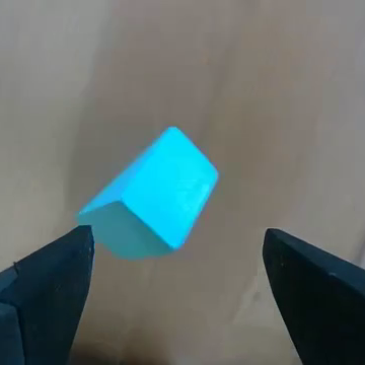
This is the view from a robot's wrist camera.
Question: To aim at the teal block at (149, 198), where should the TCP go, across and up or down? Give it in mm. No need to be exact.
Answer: left 9 millimeters, up 13 millimeters

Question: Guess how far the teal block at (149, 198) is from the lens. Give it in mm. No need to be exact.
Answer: approx. 113 millimeters

